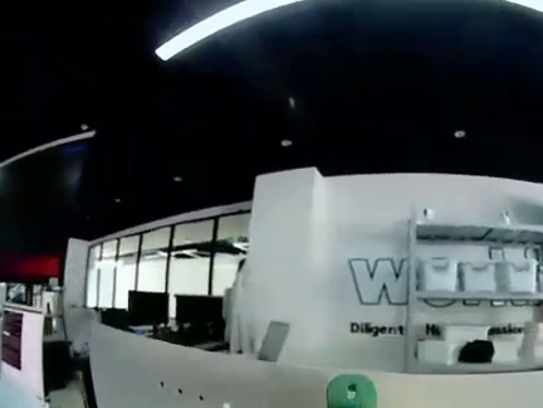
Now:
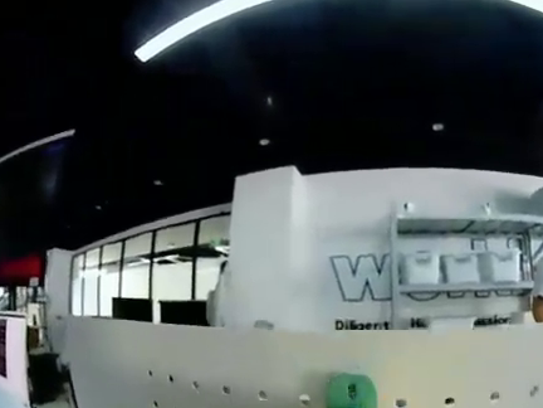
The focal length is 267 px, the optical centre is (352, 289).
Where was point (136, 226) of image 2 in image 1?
[155, 219]
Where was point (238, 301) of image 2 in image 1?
[255, 300]
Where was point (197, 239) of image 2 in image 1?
[216, 235]
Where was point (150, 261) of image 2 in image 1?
[167, 254]
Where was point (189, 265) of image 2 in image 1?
[206, 260]
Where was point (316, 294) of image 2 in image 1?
[332, 295]
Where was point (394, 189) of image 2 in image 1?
[414, 194]
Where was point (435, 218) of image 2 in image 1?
[454, 225]
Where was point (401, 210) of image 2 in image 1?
[420, 216]
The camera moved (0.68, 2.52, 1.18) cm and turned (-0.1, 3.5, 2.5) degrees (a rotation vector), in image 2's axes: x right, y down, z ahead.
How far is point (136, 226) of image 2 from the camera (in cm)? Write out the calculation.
Match in image 1: (155, 219)
Lens distortion: too large to triangulate
Depth ≈ 352.4 cm
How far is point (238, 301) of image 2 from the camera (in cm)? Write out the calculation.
Match in image 1: (255, 300)
Lens distortion: too large to triangulate
Depth ≈ 250.0 cm
